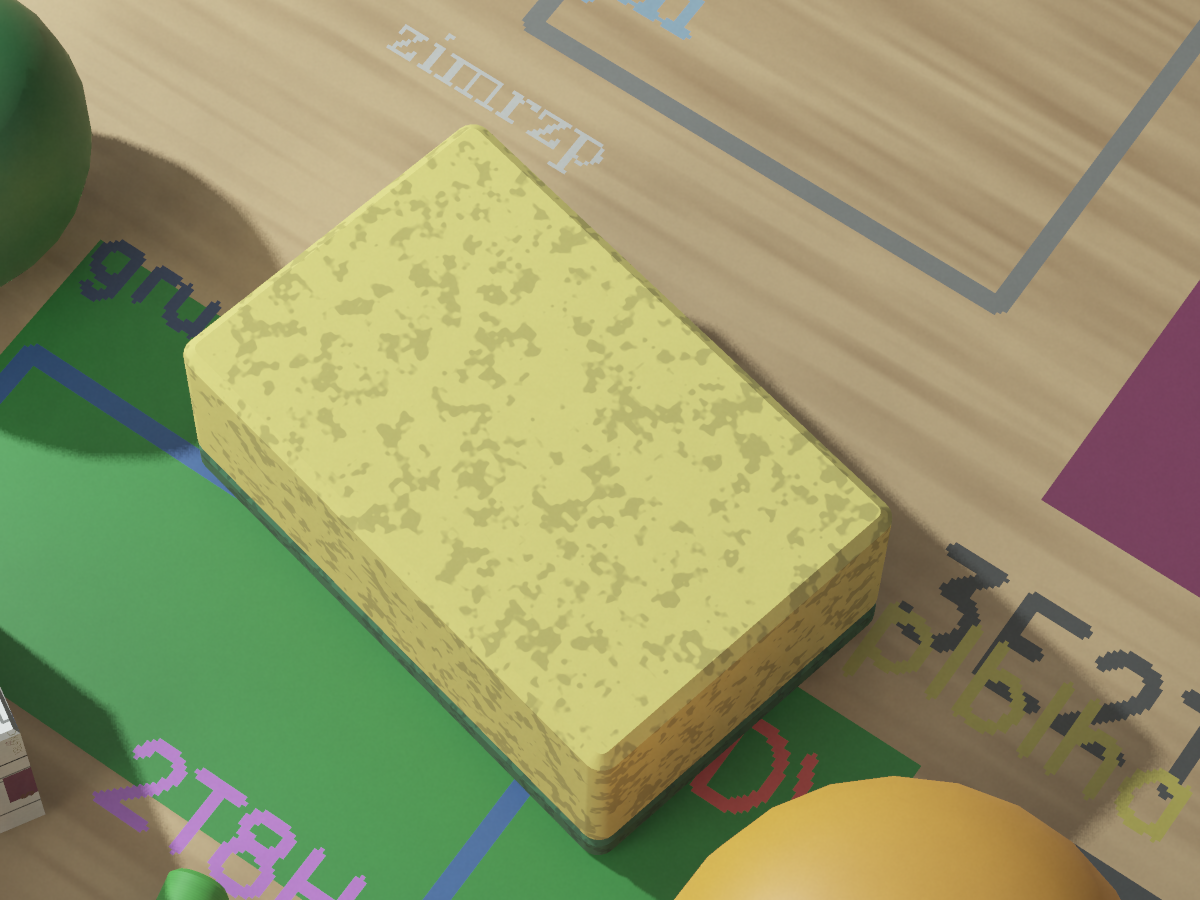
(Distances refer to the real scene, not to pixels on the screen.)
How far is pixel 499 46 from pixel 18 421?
0.112 metres

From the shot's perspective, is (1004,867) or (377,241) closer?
(1004,867)

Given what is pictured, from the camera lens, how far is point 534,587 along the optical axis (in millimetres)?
623

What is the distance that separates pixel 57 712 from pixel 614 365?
11.0cm

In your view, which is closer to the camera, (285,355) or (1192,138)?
(285,355)

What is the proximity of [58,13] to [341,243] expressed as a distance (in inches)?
3.85

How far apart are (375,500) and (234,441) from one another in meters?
0.033

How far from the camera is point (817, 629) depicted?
2.106ft

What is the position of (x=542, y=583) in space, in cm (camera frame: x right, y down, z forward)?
(-0.9, 2.1, 62.3)

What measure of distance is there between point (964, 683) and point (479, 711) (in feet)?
0.273

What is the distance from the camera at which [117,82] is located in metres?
0.710

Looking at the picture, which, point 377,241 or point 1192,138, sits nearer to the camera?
point 377,241

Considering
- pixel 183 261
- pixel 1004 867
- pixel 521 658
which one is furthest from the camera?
pixel 183 261

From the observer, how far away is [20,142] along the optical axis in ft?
2.135

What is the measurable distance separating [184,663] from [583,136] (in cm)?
12.3

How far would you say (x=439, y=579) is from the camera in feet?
2.044

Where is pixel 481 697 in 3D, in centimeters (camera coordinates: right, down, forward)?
(-1.9, 4.0, 63.4)

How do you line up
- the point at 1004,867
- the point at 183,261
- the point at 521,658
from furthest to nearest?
the point at 183,261, the point at 521,658, the point at 1004,867

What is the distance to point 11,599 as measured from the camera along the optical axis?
2.180 feet

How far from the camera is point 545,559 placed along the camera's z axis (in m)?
0.625

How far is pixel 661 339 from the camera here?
0.643m

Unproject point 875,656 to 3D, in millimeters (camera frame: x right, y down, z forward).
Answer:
(46, 35, 662)

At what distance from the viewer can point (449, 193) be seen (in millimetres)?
654
